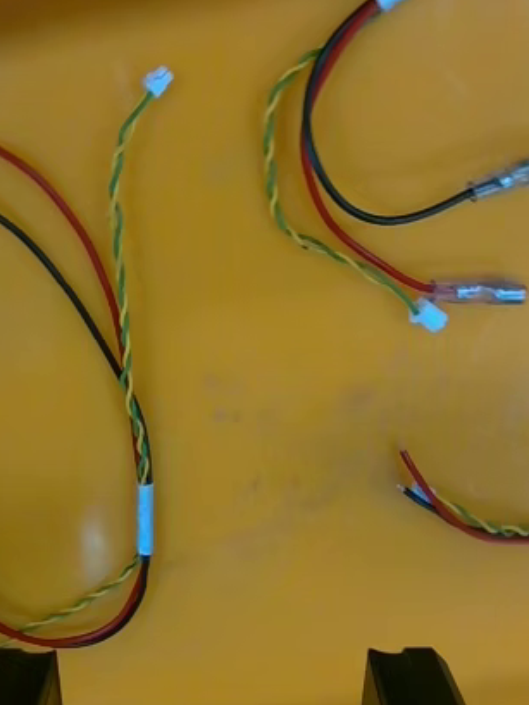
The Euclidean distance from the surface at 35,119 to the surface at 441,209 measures 3.7 inches.
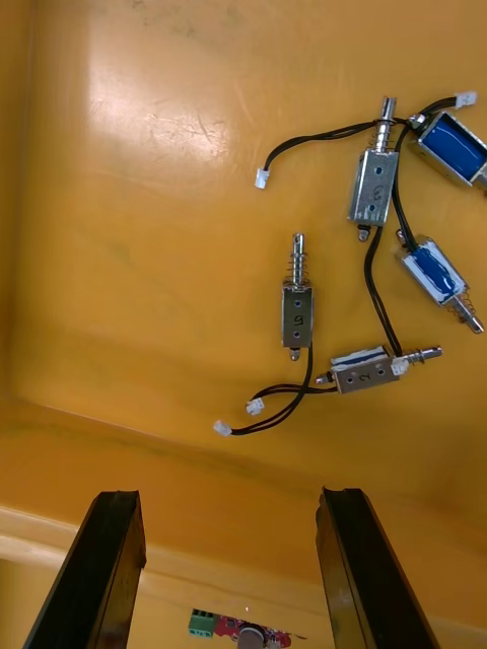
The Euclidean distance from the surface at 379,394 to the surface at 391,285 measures 2.3 inches.
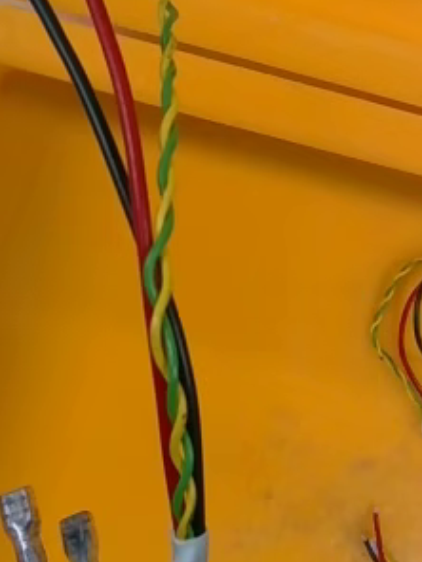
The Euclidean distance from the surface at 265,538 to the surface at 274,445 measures 1.6 inches.
